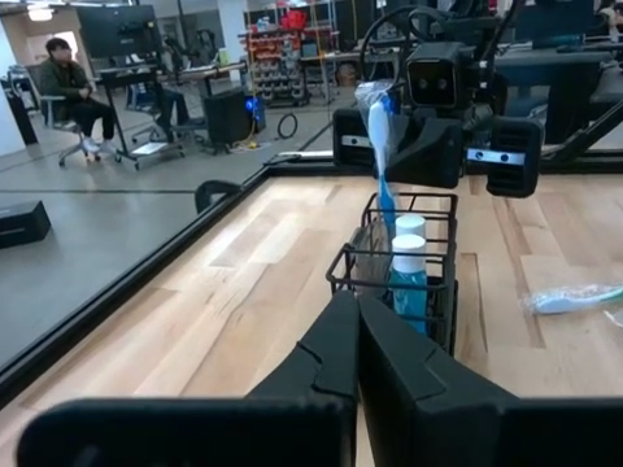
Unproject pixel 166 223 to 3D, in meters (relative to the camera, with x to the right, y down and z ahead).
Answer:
(-0.970, -0.065, 2.827)

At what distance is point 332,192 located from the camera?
71.9cm

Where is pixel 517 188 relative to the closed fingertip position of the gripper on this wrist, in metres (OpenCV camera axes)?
(0.153, -0.056, 0.223)

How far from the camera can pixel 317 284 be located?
0.463 metres

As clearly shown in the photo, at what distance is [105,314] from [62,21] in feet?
16.235

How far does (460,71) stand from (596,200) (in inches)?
15.73

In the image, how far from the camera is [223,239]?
59.3cm

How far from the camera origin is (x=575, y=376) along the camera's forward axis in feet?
1.016

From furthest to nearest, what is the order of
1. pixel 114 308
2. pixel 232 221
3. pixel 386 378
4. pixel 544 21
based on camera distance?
pixel 544 21 > pixel 232 221 > pixel 114 308 > pixel 386 378

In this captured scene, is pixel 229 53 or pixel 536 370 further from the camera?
pixel 229 53

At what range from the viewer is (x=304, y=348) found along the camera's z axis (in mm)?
75

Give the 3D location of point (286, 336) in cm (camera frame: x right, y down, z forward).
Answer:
(-2.3, 9.6, 38.9)

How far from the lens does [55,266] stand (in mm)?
2440

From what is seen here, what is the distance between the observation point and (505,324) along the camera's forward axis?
1.216 ft

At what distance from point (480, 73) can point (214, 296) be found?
336 millimetres

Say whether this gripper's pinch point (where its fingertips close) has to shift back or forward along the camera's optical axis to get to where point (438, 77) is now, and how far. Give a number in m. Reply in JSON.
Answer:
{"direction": "forward", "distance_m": 0.213}

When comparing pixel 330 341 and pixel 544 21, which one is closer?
pixel 330 341

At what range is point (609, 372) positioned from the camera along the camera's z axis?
0.310 metres

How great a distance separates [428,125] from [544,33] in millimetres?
1120

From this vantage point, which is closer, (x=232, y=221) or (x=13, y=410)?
(x=13, y=410)

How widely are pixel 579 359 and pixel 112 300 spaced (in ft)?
1.468

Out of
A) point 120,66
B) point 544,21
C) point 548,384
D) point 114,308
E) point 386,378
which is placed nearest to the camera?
point 386,378

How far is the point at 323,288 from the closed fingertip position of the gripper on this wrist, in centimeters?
34.9

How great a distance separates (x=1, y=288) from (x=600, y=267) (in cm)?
271.9

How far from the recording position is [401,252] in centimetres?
30.6

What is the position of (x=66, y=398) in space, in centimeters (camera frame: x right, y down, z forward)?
(-20.1, 13.6, 34.2)

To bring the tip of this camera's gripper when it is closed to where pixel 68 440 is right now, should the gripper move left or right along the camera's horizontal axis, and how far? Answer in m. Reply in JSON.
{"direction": "left", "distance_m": 0.033}
